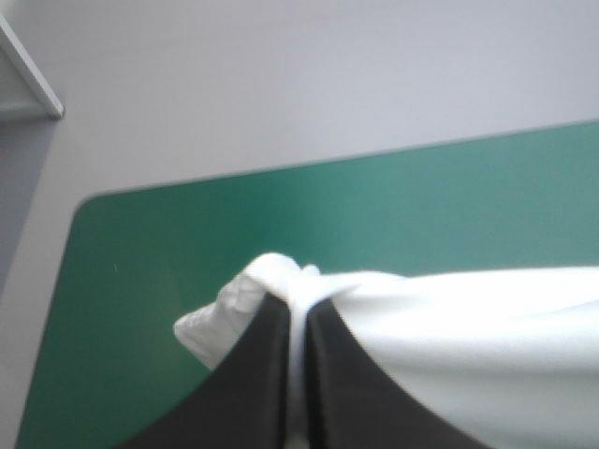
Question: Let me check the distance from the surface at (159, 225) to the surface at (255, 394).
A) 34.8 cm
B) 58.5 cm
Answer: B) 58.5 cm

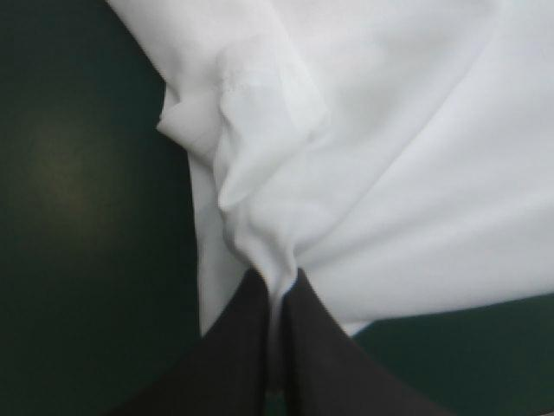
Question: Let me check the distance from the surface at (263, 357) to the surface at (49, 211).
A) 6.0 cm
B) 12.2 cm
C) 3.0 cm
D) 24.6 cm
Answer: B) 12.2 cm

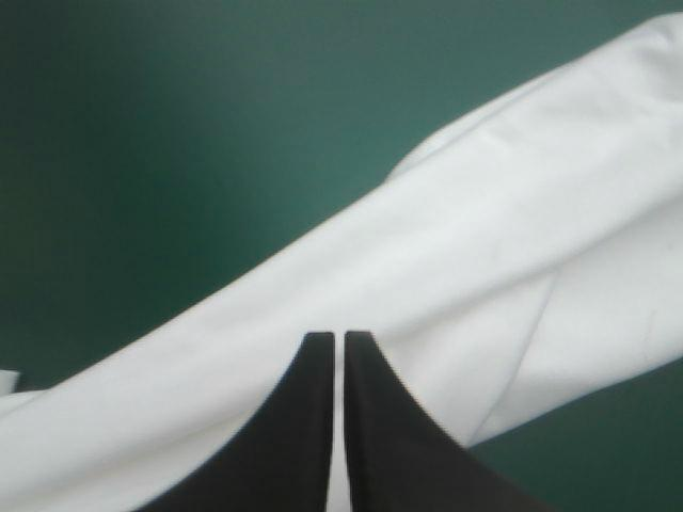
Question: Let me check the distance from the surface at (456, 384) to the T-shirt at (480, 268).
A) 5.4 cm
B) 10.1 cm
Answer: A) 5.4 cm

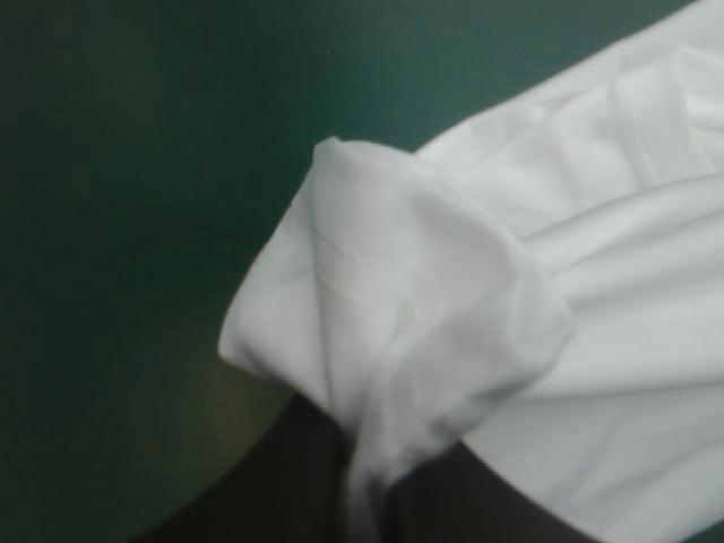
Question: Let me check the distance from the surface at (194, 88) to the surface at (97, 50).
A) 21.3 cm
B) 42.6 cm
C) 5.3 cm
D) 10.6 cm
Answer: C) 5.3 cm

